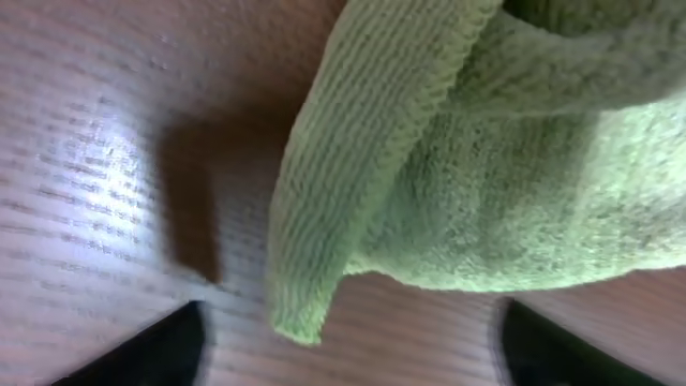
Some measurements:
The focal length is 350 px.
The scene depth at the cloth at pixel (482, 177) is 4.4 inches.
To aim the arm at the cloth at pixel (482, 177), jog it 1.8 inches to the right and 1.1 inches up.
